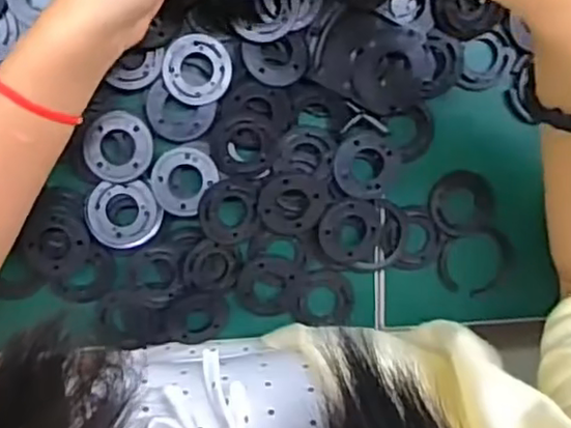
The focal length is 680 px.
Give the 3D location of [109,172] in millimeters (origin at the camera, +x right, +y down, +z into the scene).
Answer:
(-113, -26, 422)

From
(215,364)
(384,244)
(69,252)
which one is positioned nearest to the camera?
(215,364)

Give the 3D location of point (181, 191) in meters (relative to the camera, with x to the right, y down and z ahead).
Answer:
(-0.069, -0.015, 0.441)

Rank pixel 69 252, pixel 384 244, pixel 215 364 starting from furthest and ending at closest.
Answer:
pixel 384 244 > pixel 69 252 > pixel 215 364

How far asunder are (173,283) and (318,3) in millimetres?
204

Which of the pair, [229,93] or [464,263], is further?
[464,263]

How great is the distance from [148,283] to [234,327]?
2.72 inches

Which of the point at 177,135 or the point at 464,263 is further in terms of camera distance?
the point at 464,263

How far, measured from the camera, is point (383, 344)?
0.41m

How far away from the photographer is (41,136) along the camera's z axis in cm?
36.2

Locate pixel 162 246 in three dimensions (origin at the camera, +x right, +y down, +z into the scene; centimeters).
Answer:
(-8.3, 2.2, 44.7)

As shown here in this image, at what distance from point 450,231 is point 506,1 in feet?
0.63

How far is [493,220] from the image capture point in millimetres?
495

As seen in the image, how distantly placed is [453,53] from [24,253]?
1.011 feet

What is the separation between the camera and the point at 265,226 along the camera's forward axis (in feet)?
1.49

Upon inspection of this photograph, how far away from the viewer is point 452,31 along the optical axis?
0.46 metres

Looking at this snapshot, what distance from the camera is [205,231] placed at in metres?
0.44

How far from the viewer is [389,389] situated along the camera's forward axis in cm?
30.5

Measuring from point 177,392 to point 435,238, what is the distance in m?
0.23

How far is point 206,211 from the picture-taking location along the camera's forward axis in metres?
0.44

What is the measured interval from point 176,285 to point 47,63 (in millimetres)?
175

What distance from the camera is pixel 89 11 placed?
33.3cm

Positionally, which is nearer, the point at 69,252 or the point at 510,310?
the point at 69,252
